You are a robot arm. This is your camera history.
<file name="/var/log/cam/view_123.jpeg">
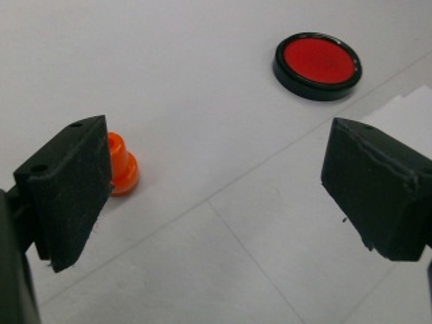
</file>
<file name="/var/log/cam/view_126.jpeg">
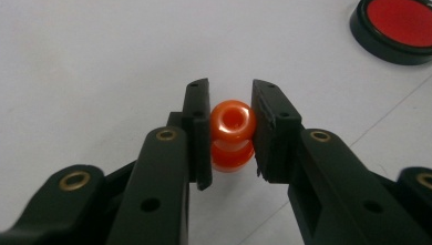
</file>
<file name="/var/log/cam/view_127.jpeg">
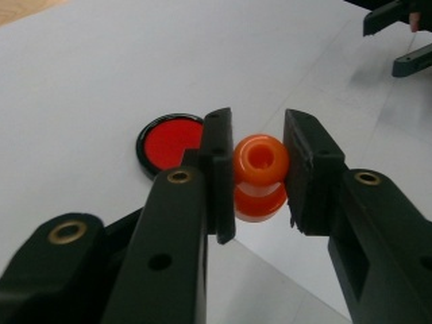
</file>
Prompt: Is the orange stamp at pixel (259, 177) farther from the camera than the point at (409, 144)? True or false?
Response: false

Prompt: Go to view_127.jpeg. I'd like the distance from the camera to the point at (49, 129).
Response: The depth is 249 millimeters.

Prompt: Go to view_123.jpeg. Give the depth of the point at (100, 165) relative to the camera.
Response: Maybe 95 millimeters.

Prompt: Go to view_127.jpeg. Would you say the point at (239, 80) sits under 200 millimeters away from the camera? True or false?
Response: false

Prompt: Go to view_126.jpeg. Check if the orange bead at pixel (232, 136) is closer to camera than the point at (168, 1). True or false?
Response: true

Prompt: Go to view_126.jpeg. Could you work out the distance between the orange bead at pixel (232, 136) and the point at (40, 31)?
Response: My estimate is 169 millimeters.

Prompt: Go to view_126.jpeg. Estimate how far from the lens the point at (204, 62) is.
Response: Looks like 167 millimeters.

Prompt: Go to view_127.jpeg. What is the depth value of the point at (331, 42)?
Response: 375 millimeters or so.

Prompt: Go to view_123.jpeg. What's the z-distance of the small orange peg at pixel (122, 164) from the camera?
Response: It's roughly 154 millimeters from the lens.

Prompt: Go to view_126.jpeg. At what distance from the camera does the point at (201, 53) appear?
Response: The depth is 171 millimeters.

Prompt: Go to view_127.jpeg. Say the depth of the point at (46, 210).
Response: Roughly 207 millimeters from the viewpoint.

